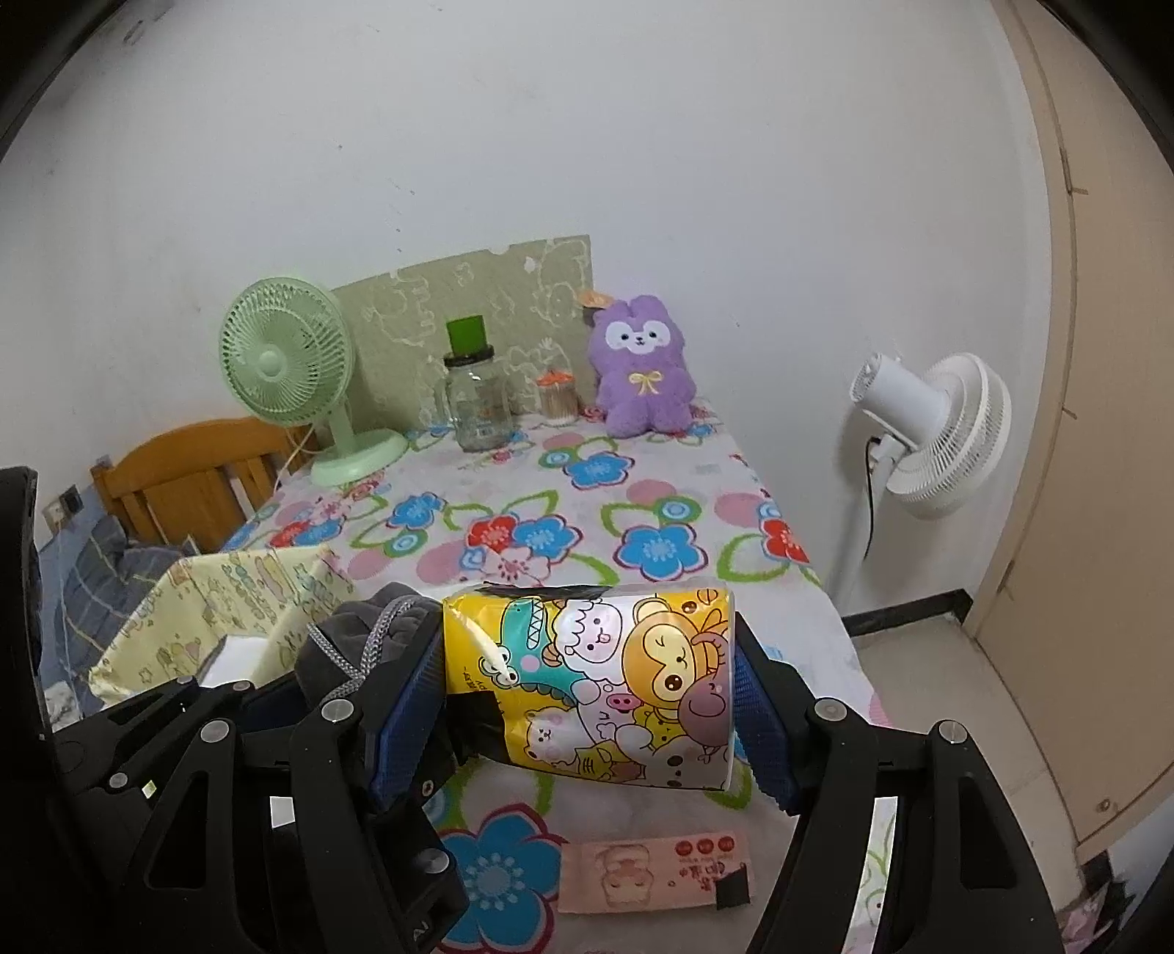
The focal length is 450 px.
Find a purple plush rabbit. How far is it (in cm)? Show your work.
Location: (637, 346)
Edge pixels: (599, 374), (683, 360)
Size in the image = √((683 - 599)² + (374 - 360)²) = 85 px
Physical size ≈ 12.0 cm
Depth = focal length · physical size / size in the image = 450 · 12.0 / 85 = 63.5 cm
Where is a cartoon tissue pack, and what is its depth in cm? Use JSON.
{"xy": [605, 684], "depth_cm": 9.4}
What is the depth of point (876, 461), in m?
0.614
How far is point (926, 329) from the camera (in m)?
0.636
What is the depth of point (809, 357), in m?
0.688
